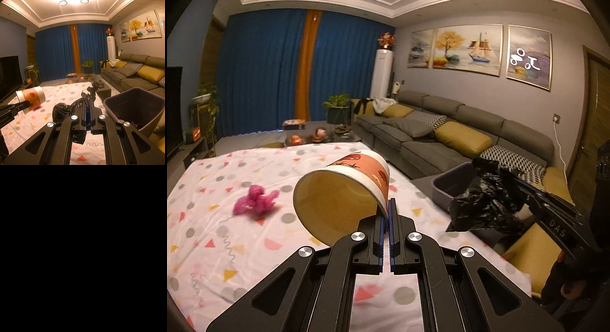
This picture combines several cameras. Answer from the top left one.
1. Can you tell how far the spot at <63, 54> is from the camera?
312.3 cm
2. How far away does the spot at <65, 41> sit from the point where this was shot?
296.8 cm
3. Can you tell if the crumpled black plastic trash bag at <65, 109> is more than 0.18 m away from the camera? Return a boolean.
False
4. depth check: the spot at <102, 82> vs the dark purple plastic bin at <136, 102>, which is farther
The spot at <102, 82>
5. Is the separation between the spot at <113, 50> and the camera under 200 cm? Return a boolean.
False
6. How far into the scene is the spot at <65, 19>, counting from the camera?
231.5 cm
